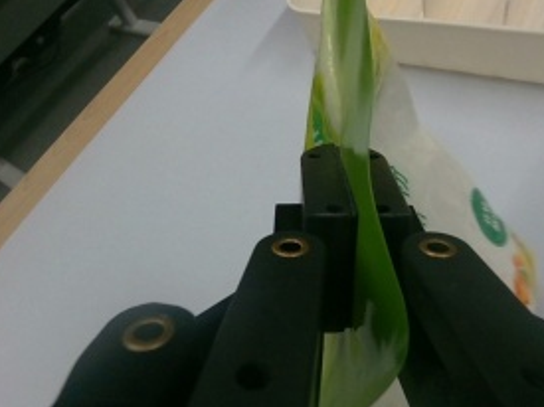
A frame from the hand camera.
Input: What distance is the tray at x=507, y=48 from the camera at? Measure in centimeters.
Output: about 25.0 cm
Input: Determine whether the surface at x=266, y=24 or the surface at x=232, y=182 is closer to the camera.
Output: the surface at x=232, y=182
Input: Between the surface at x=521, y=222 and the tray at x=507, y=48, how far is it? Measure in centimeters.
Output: about 10.8 cm
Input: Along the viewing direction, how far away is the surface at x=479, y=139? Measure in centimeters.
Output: about 26.7 cm
